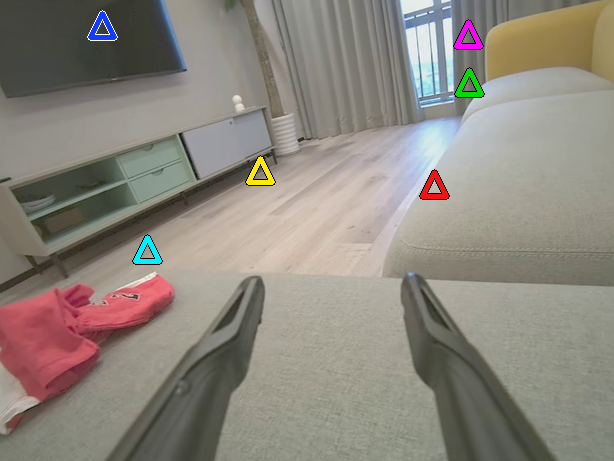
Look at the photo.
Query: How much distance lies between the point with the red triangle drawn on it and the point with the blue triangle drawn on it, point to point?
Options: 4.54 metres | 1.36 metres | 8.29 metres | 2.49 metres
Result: 2.49 metres
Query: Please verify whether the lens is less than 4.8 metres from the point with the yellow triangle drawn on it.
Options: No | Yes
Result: Yes
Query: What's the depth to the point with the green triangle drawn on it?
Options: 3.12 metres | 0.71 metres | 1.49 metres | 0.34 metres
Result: 3.12 metres
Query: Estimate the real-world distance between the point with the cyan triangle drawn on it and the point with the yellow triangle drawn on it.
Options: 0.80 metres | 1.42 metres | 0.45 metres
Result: 1.42 metres
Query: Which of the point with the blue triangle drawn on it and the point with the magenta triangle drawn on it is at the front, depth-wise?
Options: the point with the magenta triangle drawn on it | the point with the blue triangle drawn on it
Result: the point with the blue triangle drawn on it
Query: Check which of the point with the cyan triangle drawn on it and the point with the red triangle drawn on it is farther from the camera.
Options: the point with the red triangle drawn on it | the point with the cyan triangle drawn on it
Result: the point with the cyan triangle drawn on it
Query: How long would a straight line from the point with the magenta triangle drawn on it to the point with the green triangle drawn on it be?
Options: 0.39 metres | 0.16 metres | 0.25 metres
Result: 0.39 metres
